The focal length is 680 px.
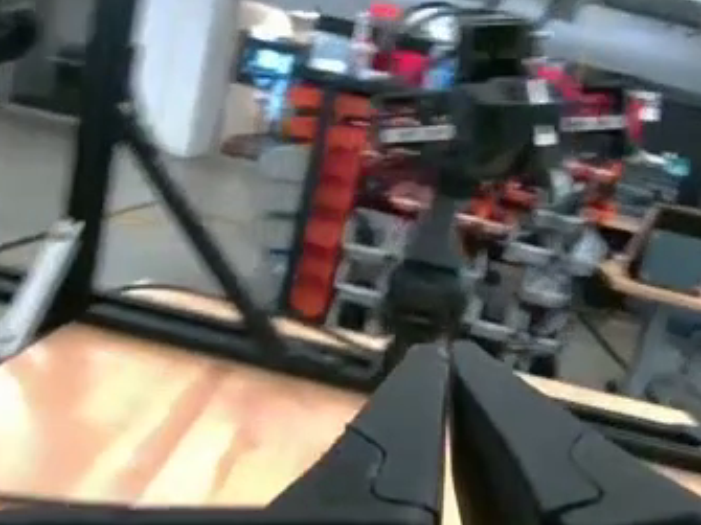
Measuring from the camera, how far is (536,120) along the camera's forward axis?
1.340 ft

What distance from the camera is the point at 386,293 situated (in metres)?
0.702

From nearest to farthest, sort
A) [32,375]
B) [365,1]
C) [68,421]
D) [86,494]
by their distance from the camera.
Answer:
[86,494]
[68,421]
[32,375]
[365,1]

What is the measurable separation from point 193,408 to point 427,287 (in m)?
0.251

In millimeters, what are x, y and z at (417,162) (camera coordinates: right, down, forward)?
(48, -71, 480)

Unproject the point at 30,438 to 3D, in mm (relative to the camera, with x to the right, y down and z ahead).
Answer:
(-236, 130, 507)

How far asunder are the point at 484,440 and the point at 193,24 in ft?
17.353

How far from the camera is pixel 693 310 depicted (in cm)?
216.4

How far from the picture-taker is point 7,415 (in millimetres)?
531

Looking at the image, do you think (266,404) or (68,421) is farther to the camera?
(266,404)

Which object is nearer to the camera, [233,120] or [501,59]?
[501,59]

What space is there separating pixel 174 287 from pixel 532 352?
1.635 meters

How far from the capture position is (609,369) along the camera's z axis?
3.442 metres

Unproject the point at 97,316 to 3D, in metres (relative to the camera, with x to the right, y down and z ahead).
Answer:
(-0.267, 0.057, 0.726)

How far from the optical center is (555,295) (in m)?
2.207

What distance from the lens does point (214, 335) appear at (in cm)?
73.1

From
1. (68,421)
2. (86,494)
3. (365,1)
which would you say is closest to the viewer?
(86,494)

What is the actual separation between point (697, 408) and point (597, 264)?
1.530m

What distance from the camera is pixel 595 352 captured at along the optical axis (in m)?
3.639

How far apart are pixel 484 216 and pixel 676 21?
10.671 ft

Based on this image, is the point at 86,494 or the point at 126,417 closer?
the point at 86,494

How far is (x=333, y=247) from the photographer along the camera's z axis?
2650mm

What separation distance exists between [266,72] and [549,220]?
3.287 metres
